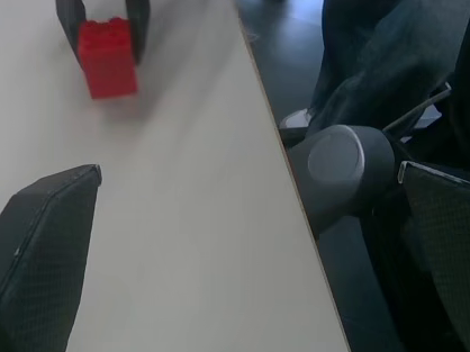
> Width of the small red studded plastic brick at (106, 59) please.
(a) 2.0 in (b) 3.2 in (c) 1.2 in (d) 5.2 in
(c)
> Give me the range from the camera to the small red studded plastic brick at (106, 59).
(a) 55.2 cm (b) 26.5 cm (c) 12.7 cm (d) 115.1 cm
(b)
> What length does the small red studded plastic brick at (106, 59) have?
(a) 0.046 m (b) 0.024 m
(a)
